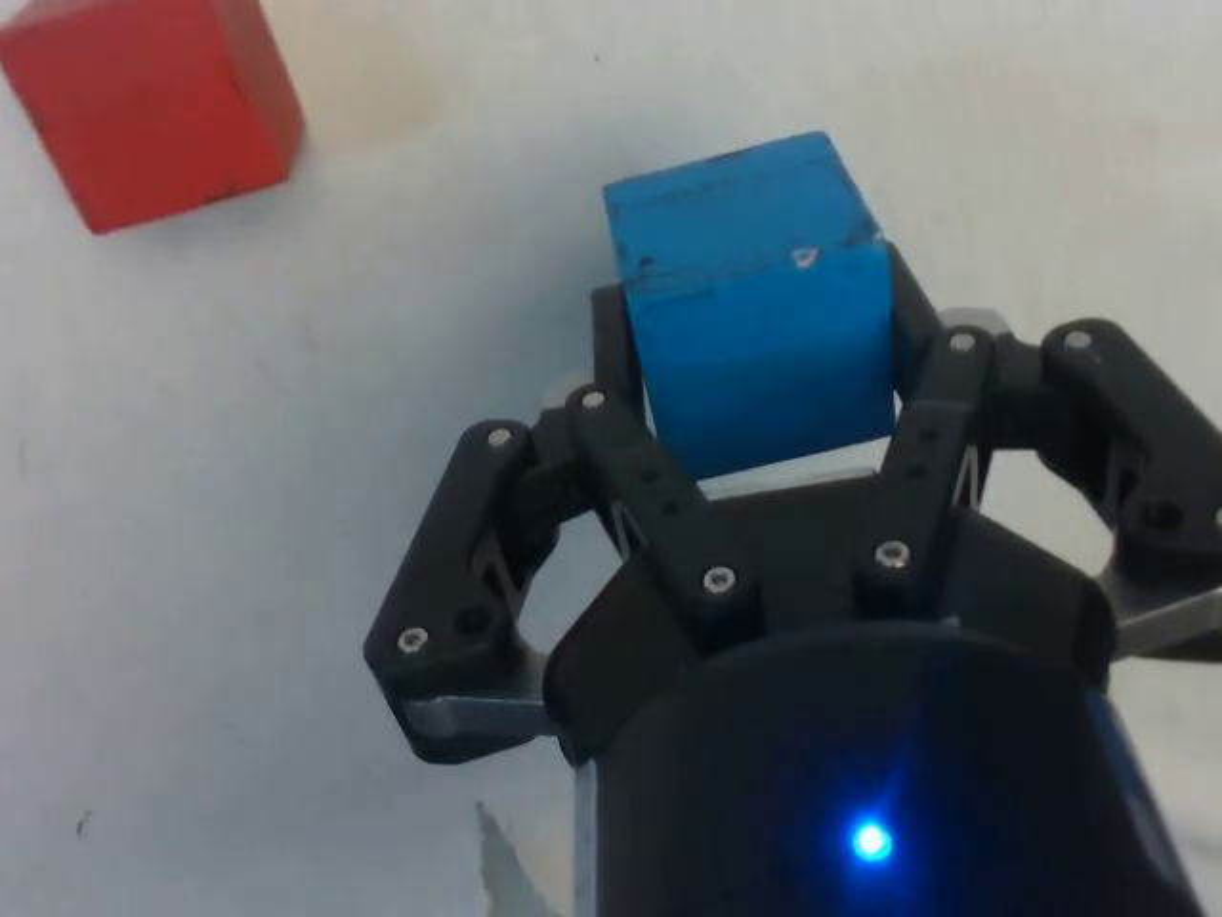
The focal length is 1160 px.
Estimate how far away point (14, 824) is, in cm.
45.6
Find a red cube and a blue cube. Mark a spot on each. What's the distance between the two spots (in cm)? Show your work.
Red cube: at (151, 106), depth ~ 26.1 cm
Blue cube: at (758, 321), depth ~ 20.4 cm
Offset in the image plane ~ 14.0 cm
Depth offset = 26.1 - 20.4 = 5.7 cm
Distance = sqrt(offset in the image plane**2 + depth offset**2) = sqrt(14.0**2 + 5.7**2) = 15.1 cm
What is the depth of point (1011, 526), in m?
0.432
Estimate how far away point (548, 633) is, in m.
0.433
